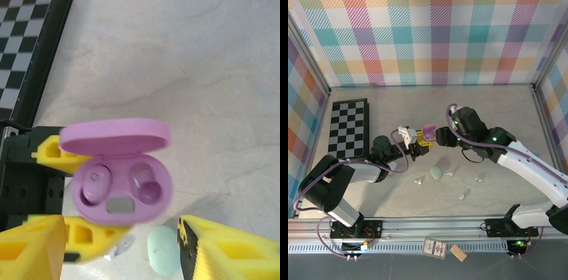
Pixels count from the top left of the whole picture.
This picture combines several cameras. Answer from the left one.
fingertip distance (the open lilac plastic charging case at <120, 186>) - 3.9 cm
